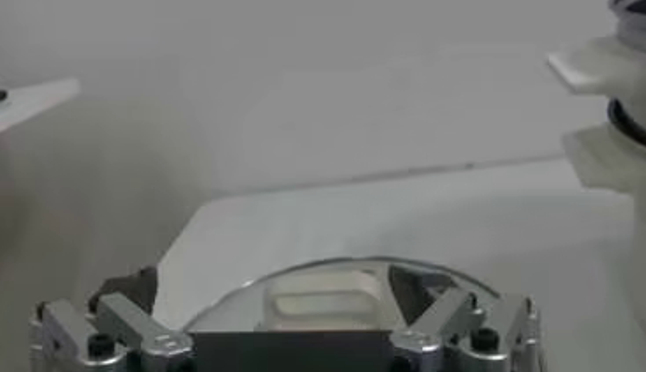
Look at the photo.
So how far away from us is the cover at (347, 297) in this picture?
I'd estimate 40.8 cm.
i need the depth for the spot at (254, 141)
Maybe 76.4 cm.
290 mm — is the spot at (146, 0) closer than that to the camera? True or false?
False.
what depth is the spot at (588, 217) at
That's 58.4 cm.
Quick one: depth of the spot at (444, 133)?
Roughly 73.1 cm from the viewpoint.
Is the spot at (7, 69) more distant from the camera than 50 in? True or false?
False.
